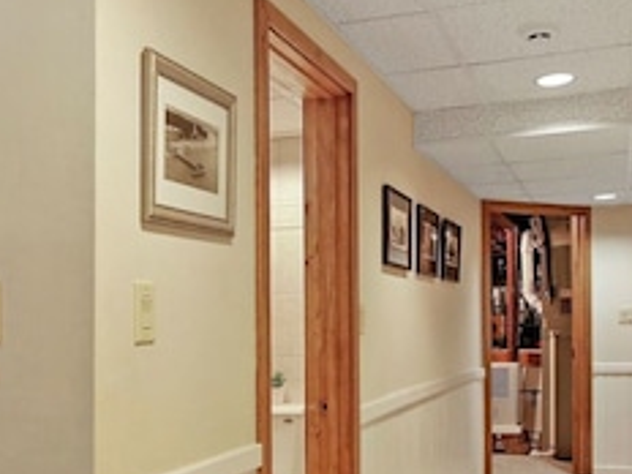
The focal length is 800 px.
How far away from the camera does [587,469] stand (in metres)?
6.19

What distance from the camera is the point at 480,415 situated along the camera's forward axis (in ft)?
19.0

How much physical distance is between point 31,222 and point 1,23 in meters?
0.43

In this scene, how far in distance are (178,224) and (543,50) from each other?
1.89 m

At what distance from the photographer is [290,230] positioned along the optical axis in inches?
174

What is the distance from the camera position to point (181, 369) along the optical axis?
1838 mm

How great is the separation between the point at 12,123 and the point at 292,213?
2.80 metres

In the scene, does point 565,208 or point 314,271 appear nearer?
point 314,271

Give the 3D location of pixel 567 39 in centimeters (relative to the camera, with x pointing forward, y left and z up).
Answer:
(304, -92, 71)

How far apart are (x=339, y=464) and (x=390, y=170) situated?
137cm

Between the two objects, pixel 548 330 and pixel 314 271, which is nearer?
pixel 314 271

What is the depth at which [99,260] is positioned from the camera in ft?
5.17

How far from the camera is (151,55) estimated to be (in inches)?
69.6

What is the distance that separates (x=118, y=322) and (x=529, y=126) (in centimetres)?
275

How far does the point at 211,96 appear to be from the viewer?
2.01 metres

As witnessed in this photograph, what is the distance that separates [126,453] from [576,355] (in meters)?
5.30

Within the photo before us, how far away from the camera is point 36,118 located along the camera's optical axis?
165 cm

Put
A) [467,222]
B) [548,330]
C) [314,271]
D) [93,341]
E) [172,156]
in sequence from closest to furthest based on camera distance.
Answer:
1. [93,341]
2. [172,156]
3. [314,271]
4. [467,222]
5. [548,330]

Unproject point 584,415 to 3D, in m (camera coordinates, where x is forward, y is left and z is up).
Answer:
(6.25, -2.09, -1.42)

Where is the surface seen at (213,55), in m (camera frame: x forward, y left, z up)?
(2.06, 0.26, 0.45)

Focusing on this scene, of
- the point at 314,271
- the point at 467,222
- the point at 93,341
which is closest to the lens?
the point at 93,341

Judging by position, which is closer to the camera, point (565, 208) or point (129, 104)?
point (129, 104)

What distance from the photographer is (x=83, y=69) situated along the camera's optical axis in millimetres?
1615
